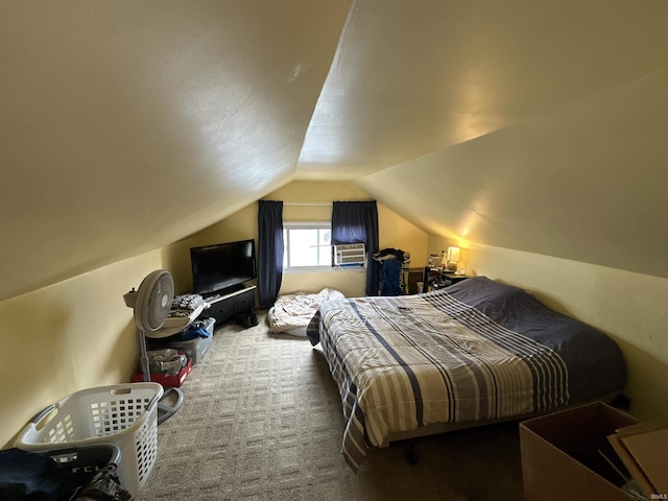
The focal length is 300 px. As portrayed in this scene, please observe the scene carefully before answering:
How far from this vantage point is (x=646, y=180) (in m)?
1.23

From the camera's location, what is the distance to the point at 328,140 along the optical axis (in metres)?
1.92

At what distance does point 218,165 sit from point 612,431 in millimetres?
2264

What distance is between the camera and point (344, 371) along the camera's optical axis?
6.89ft

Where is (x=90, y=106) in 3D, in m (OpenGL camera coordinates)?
(-0.39, 0.23, -0.48)

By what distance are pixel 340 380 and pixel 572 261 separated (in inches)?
85.2

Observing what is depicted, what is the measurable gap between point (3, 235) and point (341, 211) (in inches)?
160

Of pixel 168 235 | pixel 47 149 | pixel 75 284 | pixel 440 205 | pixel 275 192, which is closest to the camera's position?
pixel 47 149

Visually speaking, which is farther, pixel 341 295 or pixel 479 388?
pixel 341 295

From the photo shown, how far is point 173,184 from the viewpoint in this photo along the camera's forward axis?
1199mm

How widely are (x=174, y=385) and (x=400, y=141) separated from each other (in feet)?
8.71

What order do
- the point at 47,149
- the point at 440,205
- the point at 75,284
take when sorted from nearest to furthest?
the point at 47,149 < the point at 75,284 < the point at 440,205

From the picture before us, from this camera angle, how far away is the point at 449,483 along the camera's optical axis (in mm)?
1739

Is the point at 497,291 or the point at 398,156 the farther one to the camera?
the point at 497,291

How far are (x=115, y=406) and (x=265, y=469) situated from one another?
1.01 metres

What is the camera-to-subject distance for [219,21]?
1.54ft

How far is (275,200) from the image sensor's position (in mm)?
4383

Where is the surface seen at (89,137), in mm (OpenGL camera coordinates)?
(-459, 212, -560)

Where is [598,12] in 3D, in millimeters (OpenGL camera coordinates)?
(588, 530, -664)

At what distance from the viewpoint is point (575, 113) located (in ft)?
3.66

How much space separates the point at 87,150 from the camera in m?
0.60

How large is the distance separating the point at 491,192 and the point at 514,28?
156cm

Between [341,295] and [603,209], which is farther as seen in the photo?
[341,295]
